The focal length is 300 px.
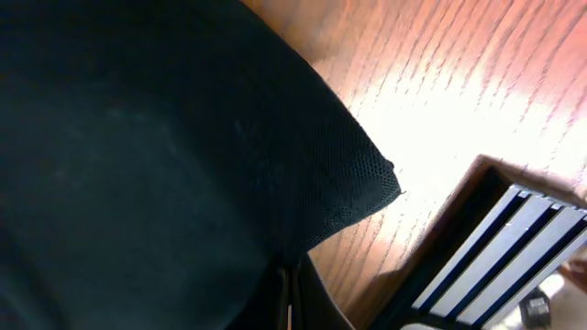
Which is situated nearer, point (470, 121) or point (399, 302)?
point (470, 121)

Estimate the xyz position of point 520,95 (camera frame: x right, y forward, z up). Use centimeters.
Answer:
(11.5, 14.8, 3.4)

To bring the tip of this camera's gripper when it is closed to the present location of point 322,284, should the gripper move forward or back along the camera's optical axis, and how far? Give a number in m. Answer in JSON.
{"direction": "back", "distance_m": 0.021}

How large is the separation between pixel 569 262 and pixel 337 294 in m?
0.149

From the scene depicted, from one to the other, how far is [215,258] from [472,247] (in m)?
0.157

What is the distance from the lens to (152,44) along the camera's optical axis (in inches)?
5.60

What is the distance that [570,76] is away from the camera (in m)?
0.143

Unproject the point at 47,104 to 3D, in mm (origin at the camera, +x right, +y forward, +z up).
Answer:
(-130, 157, 32)

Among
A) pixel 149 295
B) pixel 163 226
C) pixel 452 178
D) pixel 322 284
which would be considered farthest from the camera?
pixel 149 295

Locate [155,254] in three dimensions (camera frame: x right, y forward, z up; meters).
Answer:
(-0.092, 0.202, -0.062)

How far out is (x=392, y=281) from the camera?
0.683ft

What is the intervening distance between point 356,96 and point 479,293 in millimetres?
148

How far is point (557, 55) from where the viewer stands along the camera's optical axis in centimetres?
13.9

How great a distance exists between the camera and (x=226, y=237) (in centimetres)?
18.8

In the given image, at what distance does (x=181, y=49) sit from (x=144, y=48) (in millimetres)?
18

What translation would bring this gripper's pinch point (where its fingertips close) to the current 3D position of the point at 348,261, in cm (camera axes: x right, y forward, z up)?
(4.0, 10.7, -3.2)

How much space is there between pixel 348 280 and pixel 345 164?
0.412 ft

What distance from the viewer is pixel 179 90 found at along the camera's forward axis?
15.2 centimetres

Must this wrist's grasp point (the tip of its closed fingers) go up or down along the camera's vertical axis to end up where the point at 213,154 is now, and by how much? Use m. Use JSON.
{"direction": "up", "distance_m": 0.040}

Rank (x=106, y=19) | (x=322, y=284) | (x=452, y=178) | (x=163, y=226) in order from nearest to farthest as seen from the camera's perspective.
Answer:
1. (x=322, y=284)
2. (x=106, y=19)
3. (x=452, y=178)
4. (x=163, y=226)

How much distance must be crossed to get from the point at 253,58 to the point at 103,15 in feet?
0.238

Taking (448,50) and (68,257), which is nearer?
(448,50)

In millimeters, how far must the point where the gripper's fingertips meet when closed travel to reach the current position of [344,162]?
46

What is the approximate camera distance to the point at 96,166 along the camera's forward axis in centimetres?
17.5

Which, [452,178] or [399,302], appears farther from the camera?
[399,302]

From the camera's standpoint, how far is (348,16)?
13.6cm

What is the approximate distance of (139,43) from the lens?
0.142 meters
